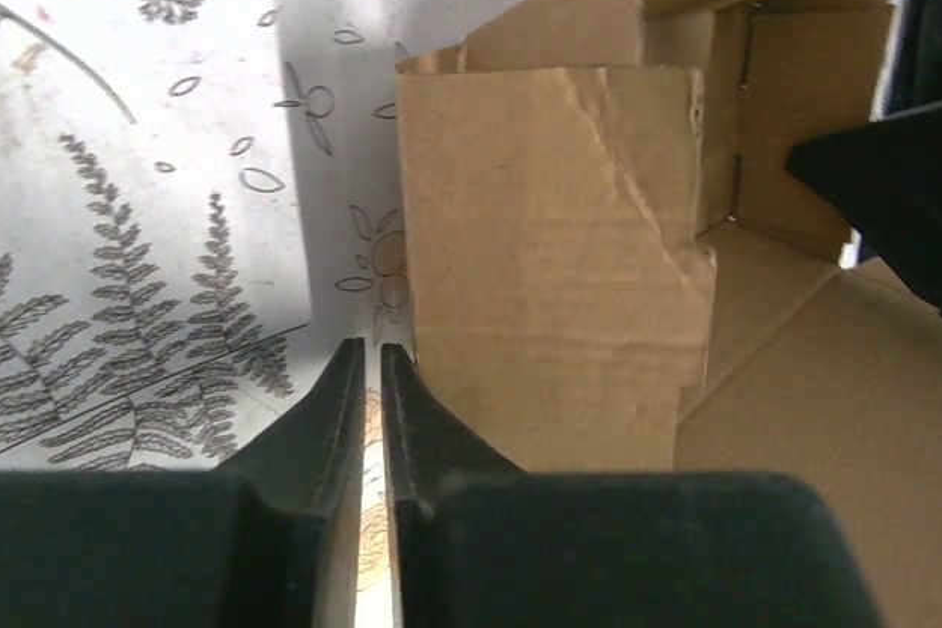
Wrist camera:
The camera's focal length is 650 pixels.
[request] left/right distance from the fingertips to the brown paper box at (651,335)
I need it in millimetres. Don't use digits.
[reply] Right: forty-seven millimetres
[request] How far away from the viewer does the brown paper box sit? I need it in millimetres. Don't use digits.
[reply] One hundred ten millimetres
